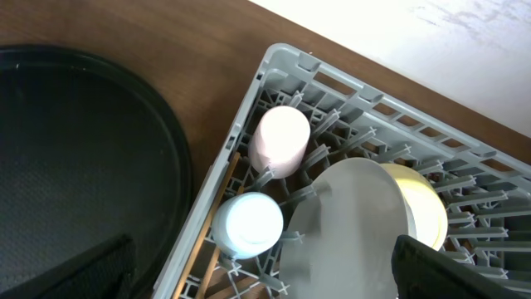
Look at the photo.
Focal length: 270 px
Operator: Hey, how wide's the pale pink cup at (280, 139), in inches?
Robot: About 2.4 in
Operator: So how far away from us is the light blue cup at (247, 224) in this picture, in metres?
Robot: About 0.255 m
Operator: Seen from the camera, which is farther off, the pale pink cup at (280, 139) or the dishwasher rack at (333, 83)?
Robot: The dishwasher rack
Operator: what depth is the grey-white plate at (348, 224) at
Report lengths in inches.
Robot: About 10.9 in
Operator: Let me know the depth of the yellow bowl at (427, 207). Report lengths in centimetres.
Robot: About 27.0 cm
